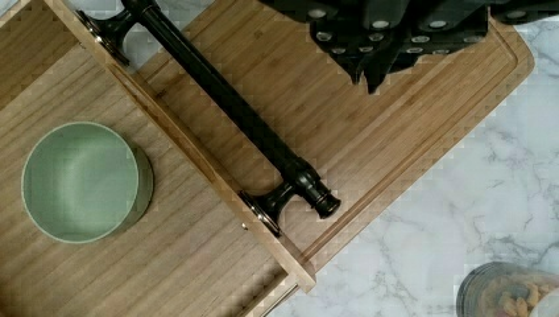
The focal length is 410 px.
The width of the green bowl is 11.5 cm.
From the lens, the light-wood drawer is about 41.6 cm away.
